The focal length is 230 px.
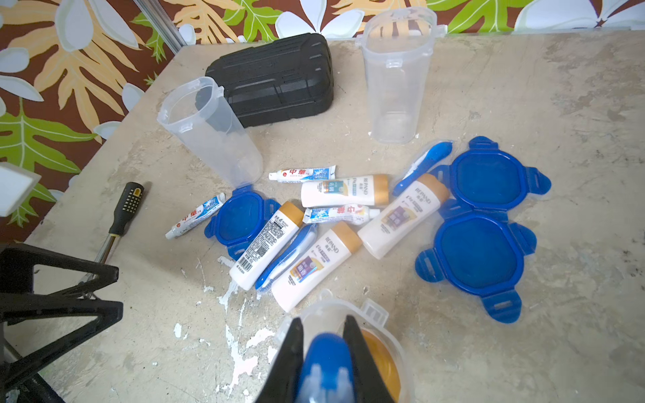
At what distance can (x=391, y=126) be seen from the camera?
314 millimetres

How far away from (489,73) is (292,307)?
443mm

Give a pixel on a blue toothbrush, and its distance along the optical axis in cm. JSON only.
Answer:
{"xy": [326, 359], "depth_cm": 6.9}

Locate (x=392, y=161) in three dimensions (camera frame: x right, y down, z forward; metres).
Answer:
(0.106, -0.055, 0.336)

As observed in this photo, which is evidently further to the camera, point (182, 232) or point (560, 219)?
point (182, 232)

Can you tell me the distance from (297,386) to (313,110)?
39.2cm

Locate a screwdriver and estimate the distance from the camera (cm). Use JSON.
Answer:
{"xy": [120, 216], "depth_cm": 39.6}

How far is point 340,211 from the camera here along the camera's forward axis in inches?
11.80

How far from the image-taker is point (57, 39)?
490 mm

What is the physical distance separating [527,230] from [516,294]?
71 mm

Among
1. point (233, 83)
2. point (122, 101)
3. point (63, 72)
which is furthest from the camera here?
point (122, 101)

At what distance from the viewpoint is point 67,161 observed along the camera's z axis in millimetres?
538

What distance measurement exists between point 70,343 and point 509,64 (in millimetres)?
604

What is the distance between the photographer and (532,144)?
0.30 m

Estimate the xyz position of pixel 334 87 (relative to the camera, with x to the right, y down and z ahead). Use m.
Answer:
(0.026, -0.203, 0.436)

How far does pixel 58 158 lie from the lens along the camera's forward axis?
0.52 m

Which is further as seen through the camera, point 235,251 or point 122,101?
point 122,101

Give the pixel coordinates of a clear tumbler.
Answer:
(387,335)

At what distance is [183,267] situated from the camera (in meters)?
0.34

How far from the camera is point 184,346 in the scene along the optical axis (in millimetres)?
293
